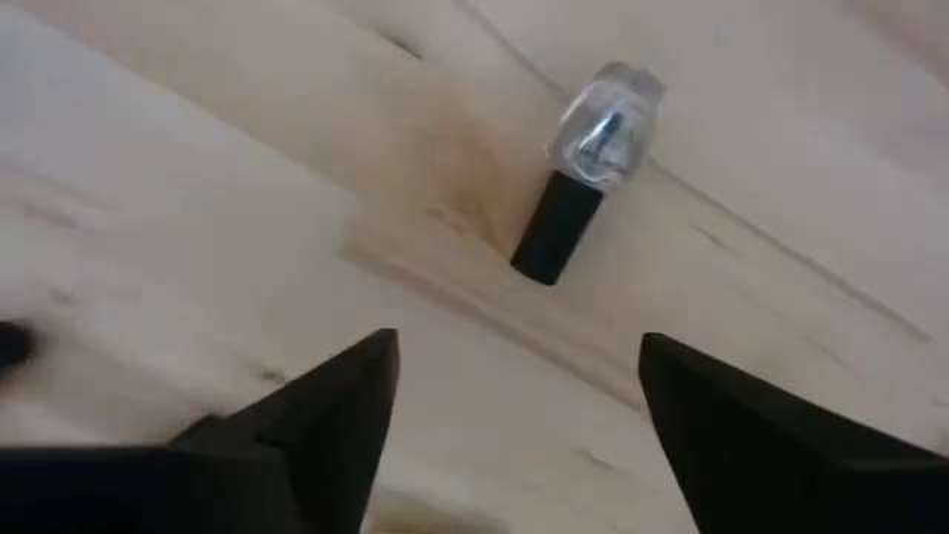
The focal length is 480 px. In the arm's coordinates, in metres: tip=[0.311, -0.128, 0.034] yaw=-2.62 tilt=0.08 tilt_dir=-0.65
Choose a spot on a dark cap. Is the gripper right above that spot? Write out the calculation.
Dark cap: at (558, 230)
Where the gripper would land: (511, 278)
Gap right in the picture ≈ 0.013 m
Gap up in the picture ≈ 0.018 m
Picture right, in the arm's axes = (cos(yaw), sin(yaw)) = (cos(-2.62), sin(-2.62)) = (-0.867, -0.498)
Picture up, in the arm's axes = (-sin(yaw), cos(yaw)) = (0.498, -0.867)
Move = gap right × picture right + gap up × picture up = 0.013 × (-0.867, -0.498) + 0.018 × (0.498, -0.867) = (-0.002, -0.022) m
Target = tip + move = (0.311, -0.128) + (-0.002, -0.022) = (0.309, -0.150) m
Length of the move = √((-0.002)² + (-0.022)²) = 0.022 m
Lined up (within 0.02 m)? 0.022 ≥ 0.02, so no
